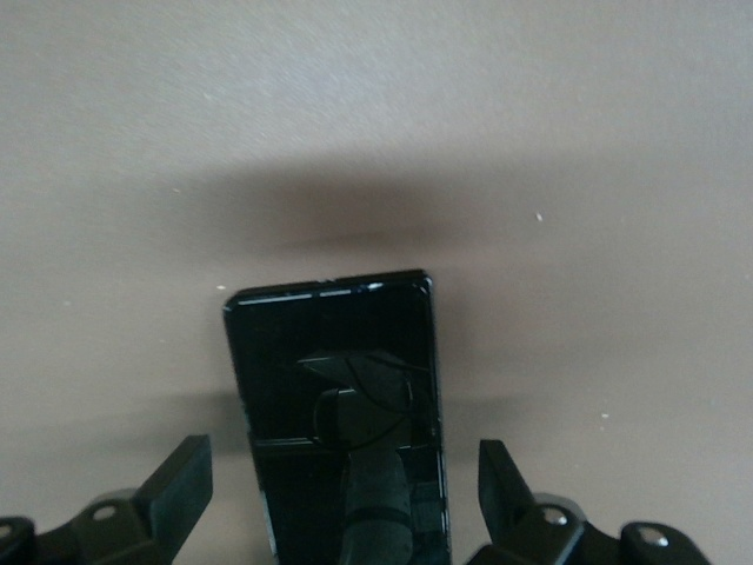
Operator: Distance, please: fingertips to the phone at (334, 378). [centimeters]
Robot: 2.8
